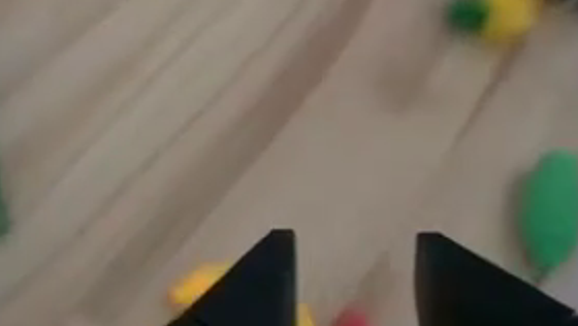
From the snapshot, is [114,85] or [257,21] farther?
[257,21]

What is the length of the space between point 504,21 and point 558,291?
8.91 inches

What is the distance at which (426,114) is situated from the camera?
1.765 feet

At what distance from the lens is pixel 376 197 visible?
0.49 m

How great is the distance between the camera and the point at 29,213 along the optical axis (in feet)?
1.29

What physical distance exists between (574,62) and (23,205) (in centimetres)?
50.4

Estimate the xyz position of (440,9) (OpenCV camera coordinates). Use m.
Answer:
(0.135, -0.137, 0.590)

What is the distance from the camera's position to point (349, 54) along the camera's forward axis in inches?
20.91

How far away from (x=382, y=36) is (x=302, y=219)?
0.18 meters

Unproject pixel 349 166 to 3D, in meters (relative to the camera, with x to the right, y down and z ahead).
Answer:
(0.045, 0.002, 0.491)

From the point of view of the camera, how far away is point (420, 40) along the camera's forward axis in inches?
22.28

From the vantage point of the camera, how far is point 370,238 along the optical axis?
1.561 ft

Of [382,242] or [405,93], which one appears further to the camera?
[405,93]

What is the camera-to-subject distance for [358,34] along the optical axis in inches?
21.32

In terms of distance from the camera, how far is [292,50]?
51.0cm

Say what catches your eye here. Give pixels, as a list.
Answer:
- banana (199,285)

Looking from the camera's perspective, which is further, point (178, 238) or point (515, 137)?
point (515, 137)

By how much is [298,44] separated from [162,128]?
0.13 m
